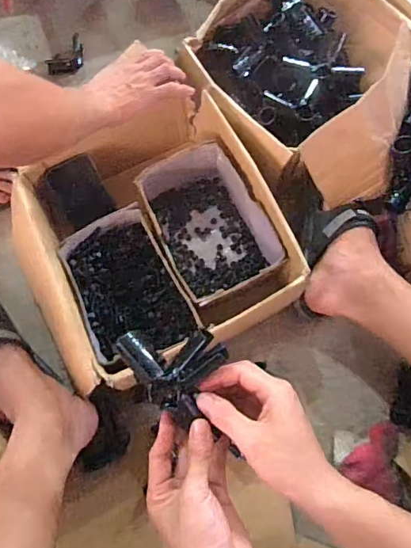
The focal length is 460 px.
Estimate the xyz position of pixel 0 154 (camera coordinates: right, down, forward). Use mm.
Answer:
(-163, -97, 354)

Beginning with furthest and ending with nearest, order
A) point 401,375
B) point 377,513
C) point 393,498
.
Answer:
1. point 401,375
2. point 393,498
3. point 377,513

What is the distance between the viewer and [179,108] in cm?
73.3

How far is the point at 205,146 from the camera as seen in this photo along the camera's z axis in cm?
66.9

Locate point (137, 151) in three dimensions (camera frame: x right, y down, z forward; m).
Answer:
(-0.110, -0.200, 0.718)

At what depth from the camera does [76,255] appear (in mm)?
636

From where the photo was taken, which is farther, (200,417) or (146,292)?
(146,292)

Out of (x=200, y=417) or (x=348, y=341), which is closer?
(x=200, y=417)

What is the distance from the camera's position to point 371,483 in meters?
0.632

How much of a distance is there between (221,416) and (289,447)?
6.3 cm

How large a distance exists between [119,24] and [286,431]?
78.6 cm

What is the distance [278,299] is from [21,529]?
0.356 metres

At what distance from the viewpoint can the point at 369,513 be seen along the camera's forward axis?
16.39 inches

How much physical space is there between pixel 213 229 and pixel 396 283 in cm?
27.8

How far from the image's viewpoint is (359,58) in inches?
30.04

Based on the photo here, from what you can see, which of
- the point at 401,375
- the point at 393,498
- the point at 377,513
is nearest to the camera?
the point at 377,513

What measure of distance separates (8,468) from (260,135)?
1.673ft

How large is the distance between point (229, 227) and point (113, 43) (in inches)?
17.42

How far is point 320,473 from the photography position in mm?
427

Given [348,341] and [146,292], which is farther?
[348,341]

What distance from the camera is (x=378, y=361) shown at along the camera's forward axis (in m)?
0.718

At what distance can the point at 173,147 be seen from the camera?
756 millimetres

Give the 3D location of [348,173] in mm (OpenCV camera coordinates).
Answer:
(195, -142, 623)
